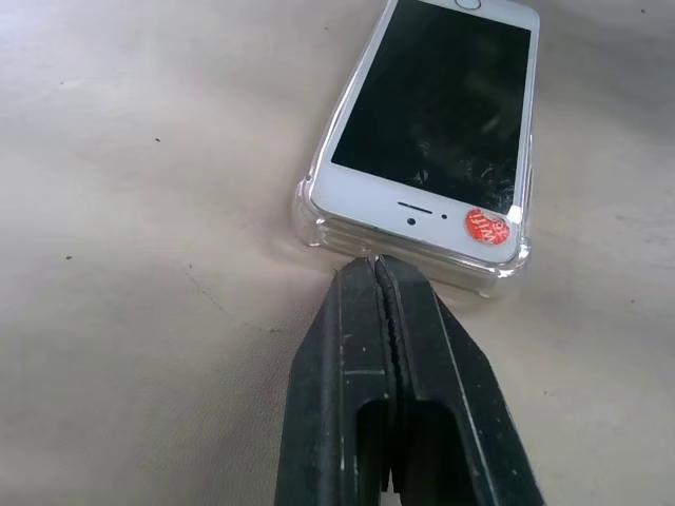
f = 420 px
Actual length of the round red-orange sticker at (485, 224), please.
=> 1.1cm.
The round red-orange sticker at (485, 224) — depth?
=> 10.4cm.
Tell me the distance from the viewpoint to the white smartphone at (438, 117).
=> 12.0cm.
